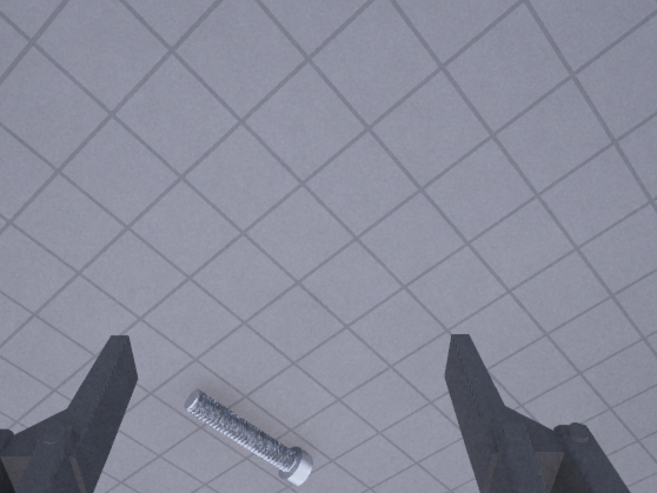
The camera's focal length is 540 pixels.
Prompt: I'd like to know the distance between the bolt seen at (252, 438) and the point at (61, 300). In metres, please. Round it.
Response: 0.12

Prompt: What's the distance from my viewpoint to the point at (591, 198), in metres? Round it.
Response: 0.23

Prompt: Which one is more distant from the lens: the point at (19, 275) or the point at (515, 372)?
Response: point at (515, 372)

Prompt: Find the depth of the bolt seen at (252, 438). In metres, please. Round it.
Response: 0.28

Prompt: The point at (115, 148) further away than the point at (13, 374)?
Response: no

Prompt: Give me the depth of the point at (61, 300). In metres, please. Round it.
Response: 0.25

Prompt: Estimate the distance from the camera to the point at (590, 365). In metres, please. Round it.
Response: 0.27

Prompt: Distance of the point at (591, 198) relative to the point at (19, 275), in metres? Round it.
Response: 0.25

